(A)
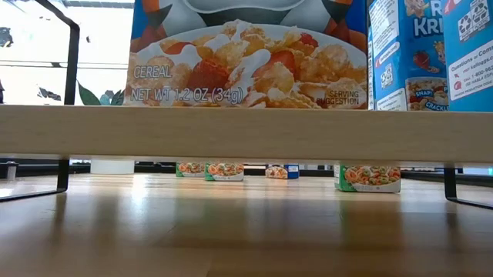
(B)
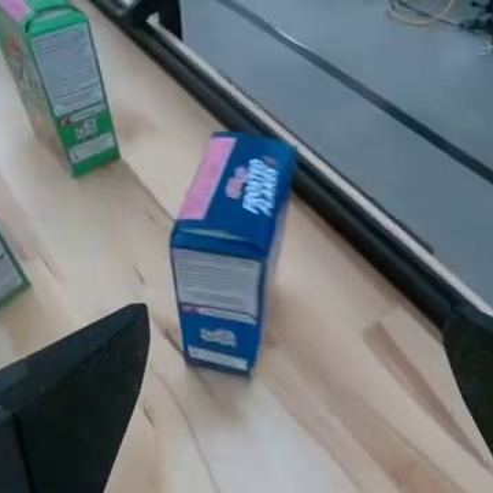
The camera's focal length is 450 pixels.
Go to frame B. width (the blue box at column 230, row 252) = 1.7 in
